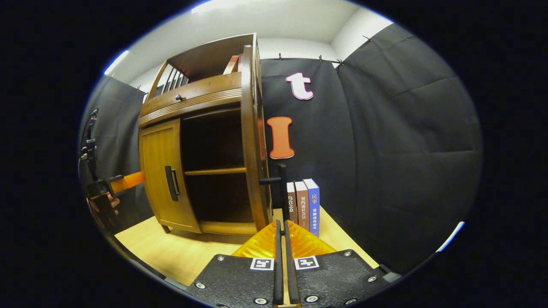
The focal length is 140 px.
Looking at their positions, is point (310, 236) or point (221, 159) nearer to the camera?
point (310, 236)

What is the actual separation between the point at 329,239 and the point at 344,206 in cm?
55.8

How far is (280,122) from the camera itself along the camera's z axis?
29.26 inches

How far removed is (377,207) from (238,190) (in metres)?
0.865

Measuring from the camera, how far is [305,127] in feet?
2.493

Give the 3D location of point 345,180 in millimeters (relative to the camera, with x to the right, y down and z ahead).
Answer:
(457, 168, 790)

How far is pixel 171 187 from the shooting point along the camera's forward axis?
33.4 centimetres

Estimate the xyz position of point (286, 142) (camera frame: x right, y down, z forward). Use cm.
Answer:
(6.4, -9.5, 74.9)

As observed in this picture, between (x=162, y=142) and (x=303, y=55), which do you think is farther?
(x=303, y=55)

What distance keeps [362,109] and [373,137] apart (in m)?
0.230

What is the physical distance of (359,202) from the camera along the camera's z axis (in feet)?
2.501

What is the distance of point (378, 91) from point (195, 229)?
119.0 cm

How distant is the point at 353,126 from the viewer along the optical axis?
0.819 meters

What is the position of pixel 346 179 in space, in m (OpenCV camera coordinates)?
(0.464, 0.166, 0.791)

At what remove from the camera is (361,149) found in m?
0.763

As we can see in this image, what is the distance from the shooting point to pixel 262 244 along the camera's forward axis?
0.087 meters

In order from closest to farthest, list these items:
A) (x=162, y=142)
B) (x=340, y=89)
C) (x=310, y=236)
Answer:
(x=310, y=236) → (x=162, y=142) → (x=340, y=89)

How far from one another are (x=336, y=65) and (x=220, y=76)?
1029mm

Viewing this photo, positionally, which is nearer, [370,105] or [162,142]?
[162,142]

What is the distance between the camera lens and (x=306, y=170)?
30.15 inches

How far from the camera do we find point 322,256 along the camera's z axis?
6.1 cm

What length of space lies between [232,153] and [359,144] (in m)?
0.799

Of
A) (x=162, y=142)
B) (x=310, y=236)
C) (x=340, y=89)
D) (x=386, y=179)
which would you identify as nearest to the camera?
(x=310, y=236)
